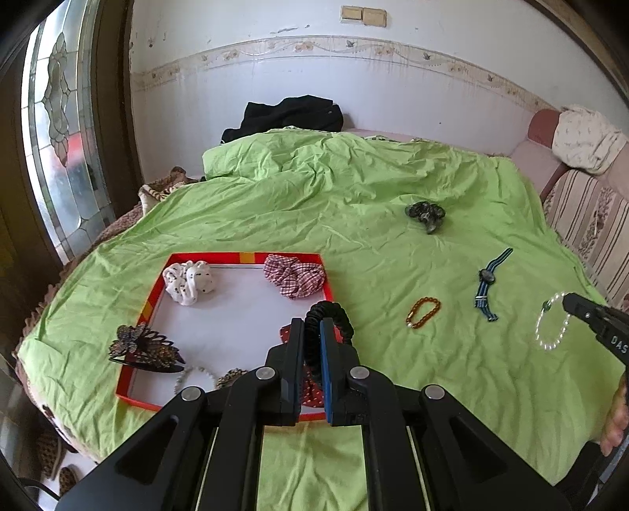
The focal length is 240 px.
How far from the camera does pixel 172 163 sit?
971 mm

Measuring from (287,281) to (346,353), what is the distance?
257mm

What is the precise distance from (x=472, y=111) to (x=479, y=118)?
0.153ft

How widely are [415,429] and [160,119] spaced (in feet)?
4.29

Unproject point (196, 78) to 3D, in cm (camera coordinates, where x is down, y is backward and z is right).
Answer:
(-79.3, -71.8, -49.9)

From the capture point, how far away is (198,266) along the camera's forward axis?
35.6 centimetres

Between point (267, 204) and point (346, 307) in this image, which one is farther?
point (267, 204)

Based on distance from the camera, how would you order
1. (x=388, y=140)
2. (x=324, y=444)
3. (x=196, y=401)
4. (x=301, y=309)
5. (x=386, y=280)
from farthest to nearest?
(x=388, y=140)
(x=386, y=280)
(x=301, y=309)
(x=324, y=444)
(x=196, y=401)

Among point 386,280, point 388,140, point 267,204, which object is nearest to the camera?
point 386,280

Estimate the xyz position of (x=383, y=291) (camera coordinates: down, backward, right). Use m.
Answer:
(0.046, -0.378, 0.114)

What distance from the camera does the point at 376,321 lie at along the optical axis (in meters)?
0.33

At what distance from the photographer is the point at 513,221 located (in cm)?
50.6

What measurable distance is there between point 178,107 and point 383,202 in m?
0.98

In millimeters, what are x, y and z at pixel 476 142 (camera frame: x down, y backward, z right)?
(-516, -761, 694)

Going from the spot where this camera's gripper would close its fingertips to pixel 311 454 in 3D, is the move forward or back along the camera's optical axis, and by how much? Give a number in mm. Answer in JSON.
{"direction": "forward", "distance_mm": 48}

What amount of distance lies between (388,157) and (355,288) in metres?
0.42

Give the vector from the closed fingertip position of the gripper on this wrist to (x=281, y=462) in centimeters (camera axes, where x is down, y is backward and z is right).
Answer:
(15.2, -3.9, -3.0)

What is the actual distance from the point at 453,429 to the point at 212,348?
0.28 meters

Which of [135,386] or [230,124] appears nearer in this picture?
[135,386]

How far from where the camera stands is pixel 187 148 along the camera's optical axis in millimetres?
924

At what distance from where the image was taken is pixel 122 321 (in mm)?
270

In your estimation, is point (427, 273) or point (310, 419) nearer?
point (310, 419)

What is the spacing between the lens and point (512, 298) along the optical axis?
36.0cm

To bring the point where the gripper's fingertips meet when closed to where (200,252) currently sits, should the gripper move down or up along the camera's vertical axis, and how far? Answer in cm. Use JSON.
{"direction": "up", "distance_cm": 5.2}

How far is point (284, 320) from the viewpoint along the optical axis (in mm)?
318

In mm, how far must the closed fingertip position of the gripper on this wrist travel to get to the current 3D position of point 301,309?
210

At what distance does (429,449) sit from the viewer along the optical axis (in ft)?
0.16
